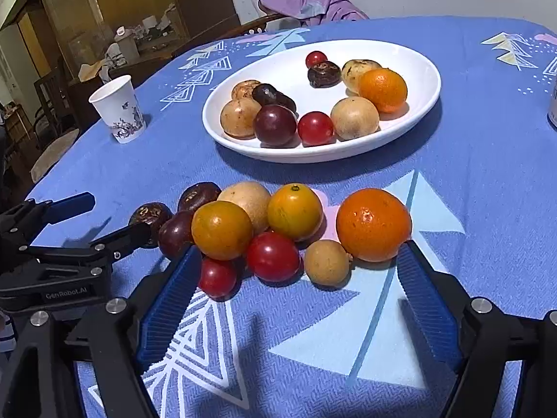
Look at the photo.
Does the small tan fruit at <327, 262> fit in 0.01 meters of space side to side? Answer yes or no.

No.

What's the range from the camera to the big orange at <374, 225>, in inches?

6.2 inches.

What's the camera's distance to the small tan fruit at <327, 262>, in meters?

0.162 meters.

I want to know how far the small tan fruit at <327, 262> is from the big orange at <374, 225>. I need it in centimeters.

3.4 centimeters.

